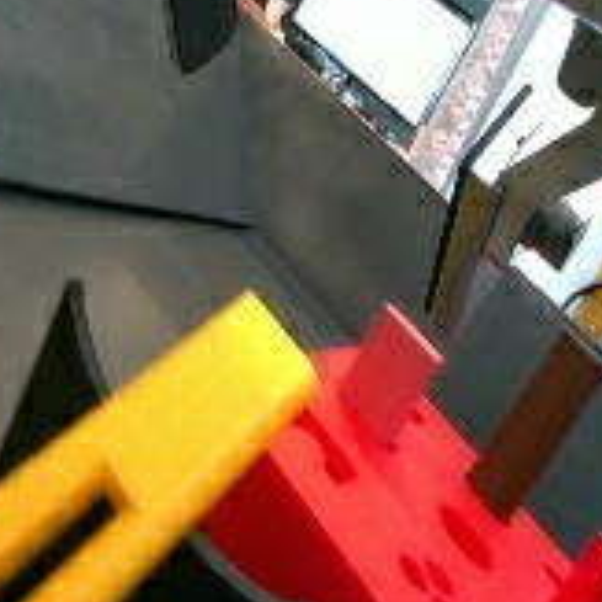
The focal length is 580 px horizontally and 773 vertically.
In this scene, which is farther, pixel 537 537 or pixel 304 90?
pixel 304 90

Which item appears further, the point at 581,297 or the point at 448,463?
the point at 581,297

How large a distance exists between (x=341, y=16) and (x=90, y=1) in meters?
2.295

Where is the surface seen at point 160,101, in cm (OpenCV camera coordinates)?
(-12.8, -13.7, 51.8)

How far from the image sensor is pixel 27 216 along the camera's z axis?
14.60 inches

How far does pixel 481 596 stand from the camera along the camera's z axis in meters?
0.297

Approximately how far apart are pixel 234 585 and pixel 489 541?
22.2 cm

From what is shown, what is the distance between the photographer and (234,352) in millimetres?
206

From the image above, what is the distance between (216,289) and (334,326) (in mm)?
164

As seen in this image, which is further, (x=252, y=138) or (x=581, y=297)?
(x=252, y=138)

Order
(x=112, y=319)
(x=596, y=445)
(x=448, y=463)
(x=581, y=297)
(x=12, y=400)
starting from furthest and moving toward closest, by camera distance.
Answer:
(x=581, y=297), (x=596, y=445), (x=448, y=463), (x=112, y=319), (x=12, y=400)

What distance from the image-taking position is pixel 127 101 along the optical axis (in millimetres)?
478

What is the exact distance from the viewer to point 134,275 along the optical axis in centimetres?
40.8

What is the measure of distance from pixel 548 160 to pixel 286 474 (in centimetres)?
18.7

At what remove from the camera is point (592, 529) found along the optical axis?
0.513 m

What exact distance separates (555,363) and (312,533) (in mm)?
194

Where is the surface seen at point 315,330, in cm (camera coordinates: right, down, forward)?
(1.4, 2.1, 56.6)

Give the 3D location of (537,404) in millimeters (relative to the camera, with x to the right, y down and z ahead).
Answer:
(148, 48, 365)

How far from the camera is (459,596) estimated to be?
11.12 inches

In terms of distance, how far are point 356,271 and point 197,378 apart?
16.55 inches

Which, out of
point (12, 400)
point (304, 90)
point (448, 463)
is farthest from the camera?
point (304, 90)

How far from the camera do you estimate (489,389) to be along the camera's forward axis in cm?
55.2

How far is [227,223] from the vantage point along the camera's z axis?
0.603 metres
